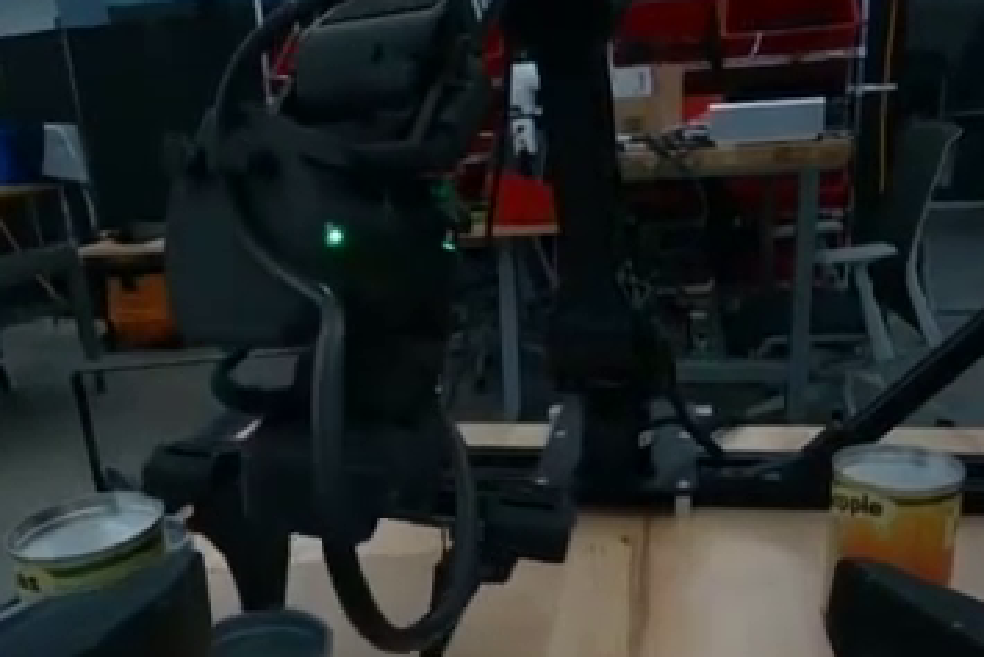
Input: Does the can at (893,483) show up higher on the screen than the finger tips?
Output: Yes.
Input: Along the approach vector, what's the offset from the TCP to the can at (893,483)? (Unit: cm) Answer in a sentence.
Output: In the gripper's forward direction, the gap from the tips to the can at (893,483) measures 34.2 centimeters.
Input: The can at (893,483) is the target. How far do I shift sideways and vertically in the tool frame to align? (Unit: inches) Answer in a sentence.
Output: The in-plane displacement from the gripper axis to the can at (893,483) amounts to 8.6 inches right and 4.8 inches down.
